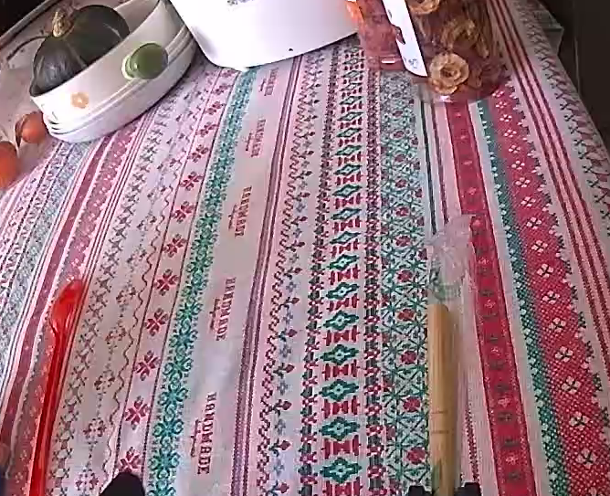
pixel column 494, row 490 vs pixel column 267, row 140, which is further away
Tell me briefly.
Pixel column 267, row 140, I'd say.
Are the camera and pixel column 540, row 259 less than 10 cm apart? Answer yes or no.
no
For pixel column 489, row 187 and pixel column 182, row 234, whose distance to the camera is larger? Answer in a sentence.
Pixel column 182, row 234 is farther.
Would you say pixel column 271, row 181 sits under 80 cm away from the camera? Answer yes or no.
yes
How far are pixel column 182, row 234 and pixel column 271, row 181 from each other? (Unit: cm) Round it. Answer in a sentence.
They're about 7 cm apart.
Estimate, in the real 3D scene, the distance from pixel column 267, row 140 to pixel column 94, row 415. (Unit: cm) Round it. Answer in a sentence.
I'd say 21 cm.
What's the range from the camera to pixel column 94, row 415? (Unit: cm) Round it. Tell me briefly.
About 29 cm.
